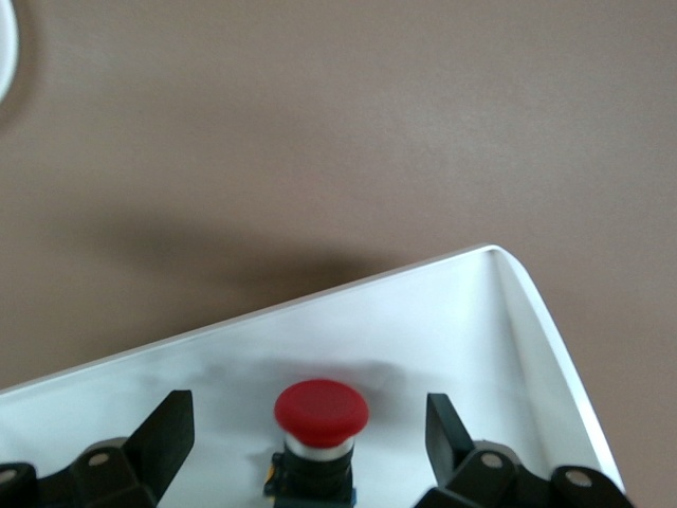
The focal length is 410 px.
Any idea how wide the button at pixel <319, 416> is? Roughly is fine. ~4 centimeters
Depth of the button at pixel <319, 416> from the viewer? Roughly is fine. ~17 centimeters
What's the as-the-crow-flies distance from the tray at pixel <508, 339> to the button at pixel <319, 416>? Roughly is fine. ~9 centimeters
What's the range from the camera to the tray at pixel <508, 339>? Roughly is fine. ~19 centimeters
